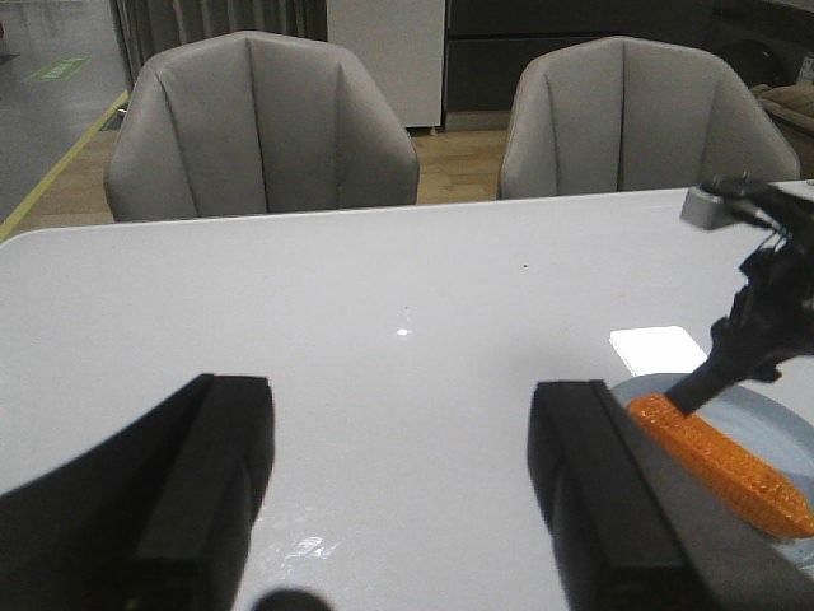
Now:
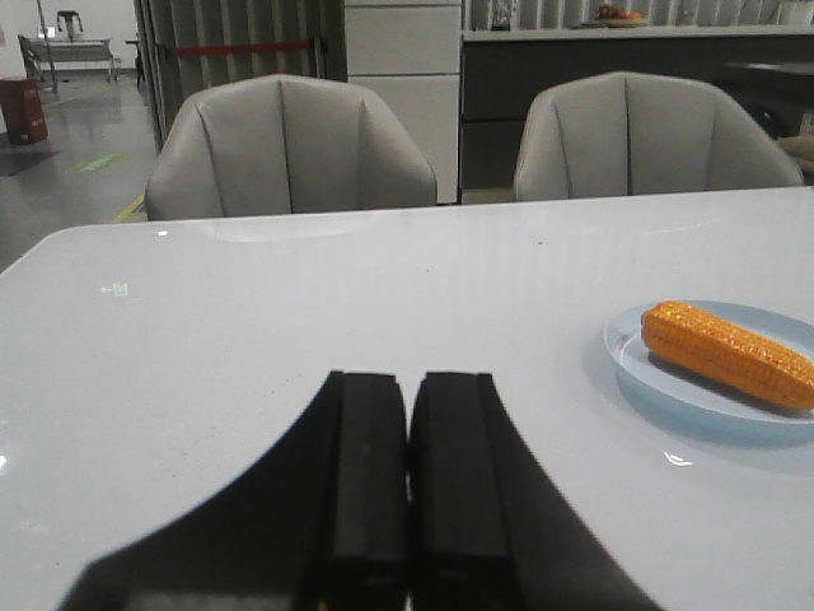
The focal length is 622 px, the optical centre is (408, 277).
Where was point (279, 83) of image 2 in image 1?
[247, 42]
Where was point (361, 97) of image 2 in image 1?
[338, 60]
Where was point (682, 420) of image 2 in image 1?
hidden
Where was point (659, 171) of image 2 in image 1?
[653, 150]
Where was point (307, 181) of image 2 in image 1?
[280, 157]
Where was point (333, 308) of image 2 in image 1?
[306, 365]
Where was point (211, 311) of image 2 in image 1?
[176, 368]
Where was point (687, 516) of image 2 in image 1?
out of view
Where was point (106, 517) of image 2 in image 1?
out of view
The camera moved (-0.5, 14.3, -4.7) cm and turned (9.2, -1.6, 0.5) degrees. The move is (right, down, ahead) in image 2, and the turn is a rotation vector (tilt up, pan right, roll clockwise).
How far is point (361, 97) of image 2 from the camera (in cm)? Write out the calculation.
Match in image 1: (338, 60)
Lens distortion: small
With the camera's turn undone = (338, 60) rotated by (-9.2, 1.6, -0.5) degrees = (357, 168)
Disparity in y = 168 − 97 = 71 px
Pixels from centre = 168 − 277 = -109 px
Depth = (focal length × move down − pixels from centre × move ahead) ÷ disparity = (622 × 14.3 − (-109) × (-4.7)) ÷ 71 = (8894.6 − 512.3) ÷ 71 = 8382.3 ÷ 71 = 118.1 cm
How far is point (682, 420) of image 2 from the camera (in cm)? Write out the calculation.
Match in image 1: hidden, so can't triangulate
Estimated depth ≈ 42.5 cm
